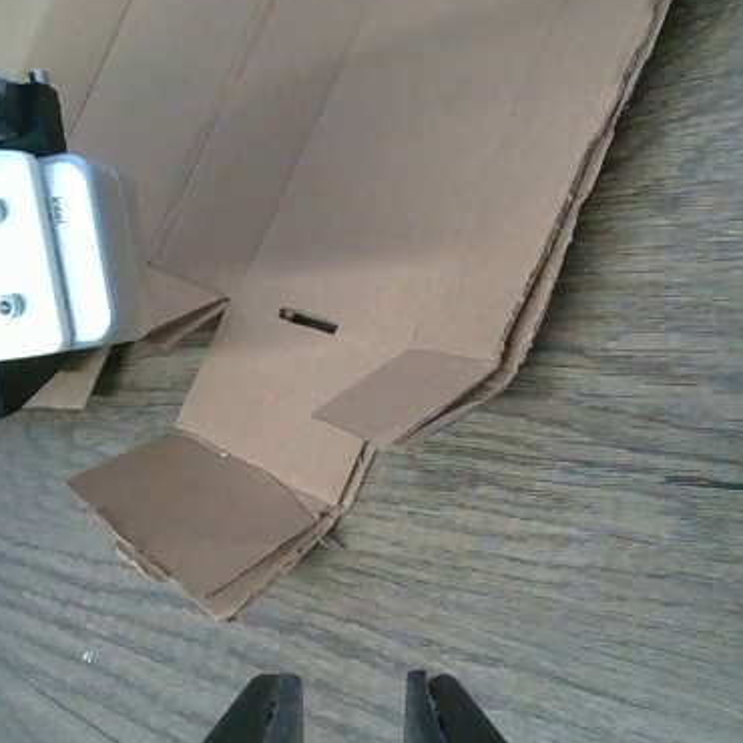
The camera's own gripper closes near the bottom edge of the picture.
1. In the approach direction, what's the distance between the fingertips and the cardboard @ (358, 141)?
228 millimeters
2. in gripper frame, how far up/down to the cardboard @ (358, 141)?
Up 49 millimeters
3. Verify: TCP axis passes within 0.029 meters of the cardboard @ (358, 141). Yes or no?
No
